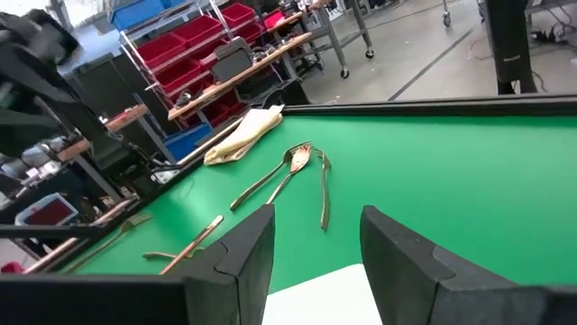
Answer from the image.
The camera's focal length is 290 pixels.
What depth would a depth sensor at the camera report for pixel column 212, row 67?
3.09 meters

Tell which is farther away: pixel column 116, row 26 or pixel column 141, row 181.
pixel column 116, row 26

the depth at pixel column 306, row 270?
0.29 meters

